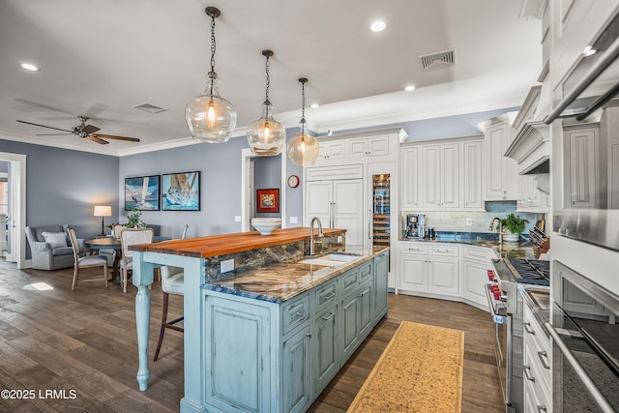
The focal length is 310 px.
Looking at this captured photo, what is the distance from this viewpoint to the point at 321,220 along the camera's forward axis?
17.0 feet

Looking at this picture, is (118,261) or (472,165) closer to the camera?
(472,165)

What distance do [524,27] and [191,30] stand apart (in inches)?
107

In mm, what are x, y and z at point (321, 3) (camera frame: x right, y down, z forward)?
(86, -1449, 2182)

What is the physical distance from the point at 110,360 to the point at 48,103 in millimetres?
3885

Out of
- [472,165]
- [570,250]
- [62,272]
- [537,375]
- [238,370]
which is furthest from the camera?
[62,272]

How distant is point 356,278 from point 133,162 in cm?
733

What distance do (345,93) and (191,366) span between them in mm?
3359

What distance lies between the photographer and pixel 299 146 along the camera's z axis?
11.5ft

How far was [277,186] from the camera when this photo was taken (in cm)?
664

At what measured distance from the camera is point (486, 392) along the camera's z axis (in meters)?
2.24

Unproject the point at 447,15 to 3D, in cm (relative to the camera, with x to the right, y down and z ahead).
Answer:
(105, -145, 232)

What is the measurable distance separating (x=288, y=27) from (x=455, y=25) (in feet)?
4.37

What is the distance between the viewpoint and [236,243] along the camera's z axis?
7.64 ft

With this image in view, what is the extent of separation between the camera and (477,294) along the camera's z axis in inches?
158

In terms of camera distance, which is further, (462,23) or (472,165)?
(472,165)

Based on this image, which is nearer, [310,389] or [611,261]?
[611,261]

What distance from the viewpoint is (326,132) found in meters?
5.75

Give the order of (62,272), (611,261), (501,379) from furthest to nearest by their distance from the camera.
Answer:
(62,272) → (501,379) → (611,261)

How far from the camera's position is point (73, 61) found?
310 cm

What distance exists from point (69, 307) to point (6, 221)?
256 inches

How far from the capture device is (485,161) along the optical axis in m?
4.19

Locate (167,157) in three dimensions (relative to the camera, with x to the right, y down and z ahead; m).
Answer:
(-3.36, -1.17, 7.25)
